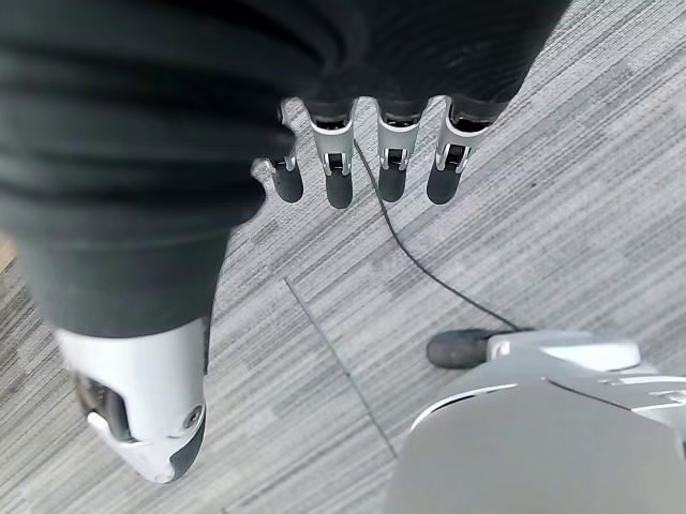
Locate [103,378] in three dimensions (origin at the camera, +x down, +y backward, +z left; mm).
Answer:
(20, -65, 43)

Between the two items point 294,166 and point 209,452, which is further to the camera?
point 209,452

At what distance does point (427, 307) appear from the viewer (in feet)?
1.93

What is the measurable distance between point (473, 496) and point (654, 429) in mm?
89

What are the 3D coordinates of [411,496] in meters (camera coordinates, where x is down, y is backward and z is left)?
(0.123, -0.186, -0.047)

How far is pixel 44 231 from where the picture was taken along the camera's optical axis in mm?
47

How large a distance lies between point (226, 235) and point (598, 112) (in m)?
0.69

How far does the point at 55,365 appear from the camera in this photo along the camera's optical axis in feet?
2.81

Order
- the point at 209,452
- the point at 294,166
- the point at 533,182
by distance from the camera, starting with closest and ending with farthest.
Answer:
the point at 294,166
the point at 533,182
the point at 209,452

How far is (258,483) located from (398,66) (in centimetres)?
75.7

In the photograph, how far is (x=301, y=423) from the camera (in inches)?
25.31

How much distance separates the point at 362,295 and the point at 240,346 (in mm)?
280

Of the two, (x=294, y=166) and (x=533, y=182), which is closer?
(x=294, y=166)

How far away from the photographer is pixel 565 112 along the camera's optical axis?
541mm

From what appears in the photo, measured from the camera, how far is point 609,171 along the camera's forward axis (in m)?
0.52

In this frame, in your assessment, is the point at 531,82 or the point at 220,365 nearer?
the point at 531,82

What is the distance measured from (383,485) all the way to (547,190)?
0.57 metres

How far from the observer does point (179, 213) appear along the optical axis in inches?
1.93

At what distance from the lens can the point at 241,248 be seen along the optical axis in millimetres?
712

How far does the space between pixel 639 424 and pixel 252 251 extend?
0.64 m

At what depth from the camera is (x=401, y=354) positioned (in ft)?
1.95

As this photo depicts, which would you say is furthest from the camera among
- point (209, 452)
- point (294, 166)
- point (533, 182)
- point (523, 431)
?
point (209, 452)

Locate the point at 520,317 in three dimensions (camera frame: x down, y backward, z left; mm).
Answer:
(69, -542, -314)
